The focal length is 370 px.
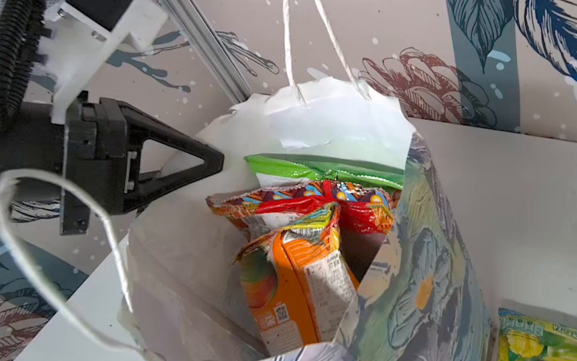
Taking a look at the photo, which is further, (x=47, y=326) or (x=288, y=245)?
(x=47, y=326)

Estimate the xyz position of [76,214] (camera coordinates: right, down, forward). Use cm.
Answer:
(-12.3, 1.9, 25.7)

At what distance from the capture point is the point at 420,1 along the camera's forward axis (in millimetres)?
451

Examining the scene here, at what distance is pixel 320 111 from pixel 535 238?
29.5 cm

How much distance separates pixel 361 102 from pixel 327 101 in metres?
0.029

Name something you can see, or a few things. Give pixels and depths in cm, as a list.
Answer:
- red packet (348, 204): 26.8 cm
- orange packet (298, 294): 28.1 cm

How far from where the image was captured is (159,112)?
0.833m

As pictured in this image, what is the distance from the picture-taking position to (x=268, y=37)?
2.364ft

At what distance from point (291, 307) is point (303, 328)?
1.7 centimetres

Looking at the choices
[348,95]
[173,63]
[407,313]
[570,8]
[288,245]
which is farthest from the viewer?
[173,63]

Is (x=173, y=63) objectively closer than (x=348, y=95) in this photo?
No

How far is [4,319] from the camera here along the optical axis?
0.749 meters

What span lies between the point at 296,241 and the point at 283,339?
70 millimetres

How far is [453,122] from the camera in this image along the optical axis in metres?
0.550

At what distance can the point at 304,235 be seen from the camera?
27.8cm

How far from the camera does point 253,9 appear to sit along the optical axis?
68.5cm

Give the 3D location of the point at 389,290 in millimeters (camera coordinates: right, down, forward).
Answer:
(44, 44, 155)

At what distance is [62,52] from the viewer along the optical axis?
0.257 meters
